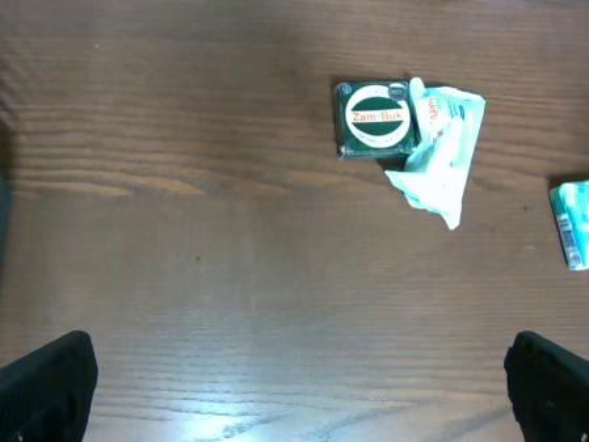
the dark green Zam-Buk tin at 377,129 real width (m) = 0.07
